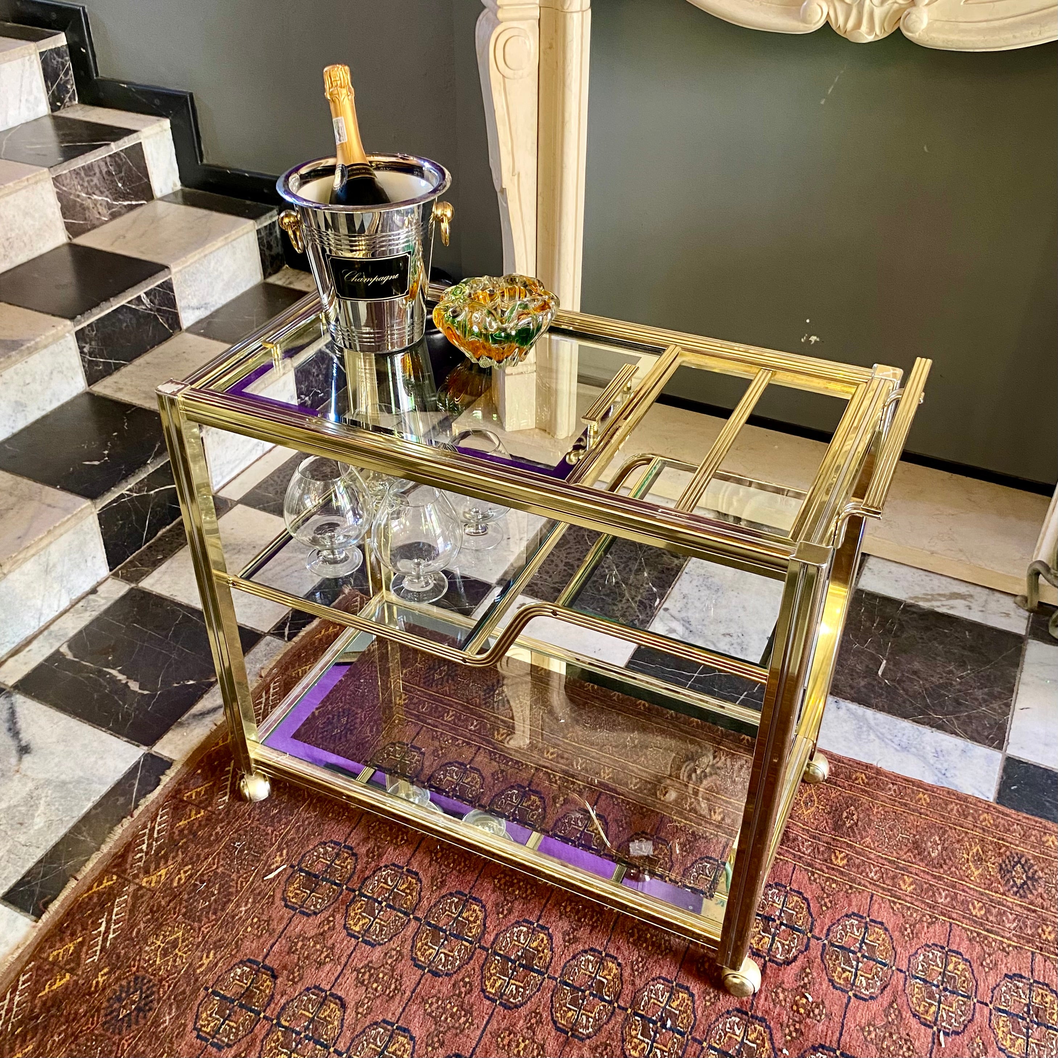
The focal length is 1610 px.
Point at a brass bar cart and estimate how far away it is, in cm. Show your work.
Position in the image: (491, 635)
Opposite edges: (168, 439), (824, 698)
Span in pixels = sqrt((824 - 168)^2 + (698 - 439)^2) = 705 px
Physical span: about 77.5 cm
Depth = focal length * physical span / span in pixels = 1610 * 77.5 / 705 = 177.0 cm
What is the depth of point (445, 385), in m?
1.706
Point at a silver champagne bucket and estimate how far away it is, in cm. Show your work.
Position in the image: (369, 248)
Opposite edges: (371, 155), (382, 351)
Span in pixels = sqrt((382 - 371)^2 + (351 - 155)^2) = 196 px
Physical span: about 20.6 cm
Depth = focal length * physical span / span in pixels = 1610 * 20.6 / 196 = 169.2 cm
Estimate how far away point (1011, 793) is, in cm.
202.6
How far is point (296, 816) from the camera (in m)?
1.975
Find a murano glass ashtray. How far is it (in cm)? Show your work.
Position in the image: (495, 317)
Opposite edges: (435, 323), (558, 310)
Span in pixels = sqrt((558 - 435)^2 + (323 - 310)^2) = 124 px
Physical span: about 13.1 cm
Depth = focal length * physical span / span in pixels = 1610 * 13.1 / 124 = 170.1 cm
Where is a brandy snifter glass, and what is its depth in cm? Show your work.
Position in the image: (327, 514)
Opposite edges: (317, 456), (337, 576)
Span in pixels = sqrt((337 - 317)^2 + (576 - 456)^2) = 122 px
Physical span: about 14.1 cm
Depth = focal length * physical span / span in pixels = 1610 * 14.1 / 122 = 186.1 cm
